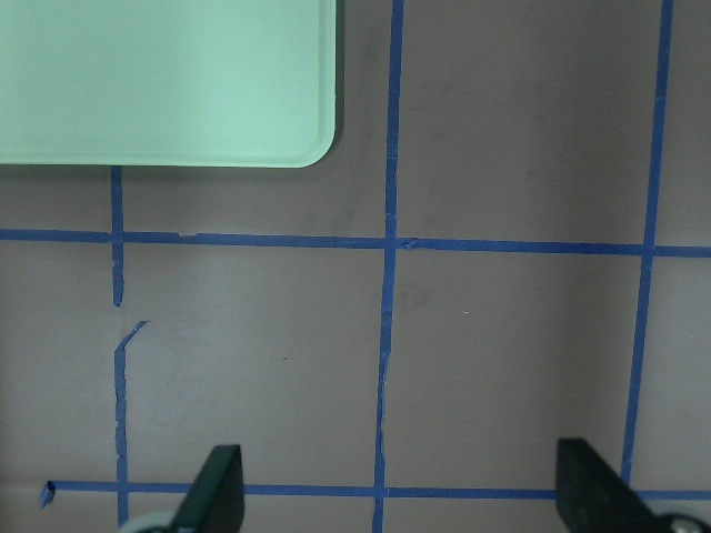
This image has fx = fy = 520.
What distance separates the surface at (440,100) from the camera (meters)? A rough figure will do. In this image, the depth of the surface at (440,100) is roughly 0.45 meters.
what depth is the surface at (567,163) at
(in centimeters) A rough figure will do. The distance from the camera to the surface at (567,163) is 46 centimeters.
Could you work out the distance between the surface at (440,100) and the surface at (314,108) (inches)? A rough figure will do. Taking depth into account, the surface at (440,100) and the surface at (314,108) are 4 inches apart.
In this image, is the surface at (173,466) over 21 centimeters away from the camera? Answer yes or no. Yes
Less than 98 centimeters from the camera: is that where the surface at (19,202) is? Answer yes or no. Yes
